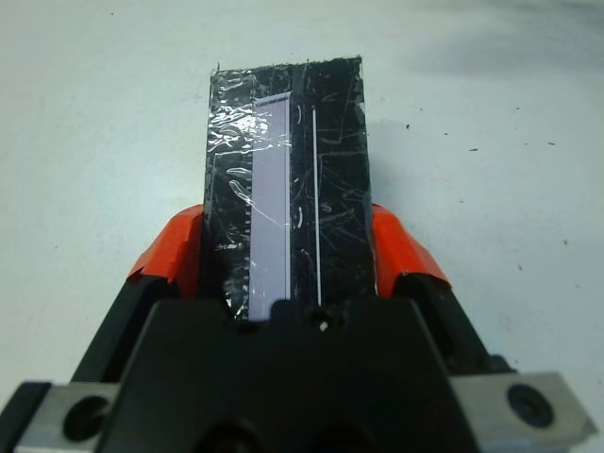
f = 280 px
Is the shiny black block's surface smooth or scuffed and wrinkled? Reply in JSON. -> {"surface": "scuffed and wrinkled"}
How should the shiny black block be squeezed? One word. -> Gently
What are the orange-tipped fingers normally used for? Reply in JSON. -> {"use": "gripping objects"}
Of the surface at (562, 342) and the surface at (58, 236), which one is farther from the camera? Use a full sentence. -> When the surface at (58, 236) and the surface at (562, 342) are compared by camera distance, the farther is the surface at (58, 236).
i need the depth for the spot at (289, 179)
No need to be exact. Use a full sentence. -> The depth of the spot at (289, 179) is 11cm.
The spot at (289, 179) is how far from the surface at (58, 236)? No need to be exact. Use a full sentence. -> In the real scene, the surface at (58, 236) and the spot at (289, 179) are separated by 12cm, point to point.
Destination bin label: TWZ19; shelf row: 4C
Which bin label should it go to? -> Bin TWZ19
Give me the depth of the surface at (528, 90). No need to be exact. Use a full sentence. -> The range from the camera to the surface at (528, 90) is 16cm.
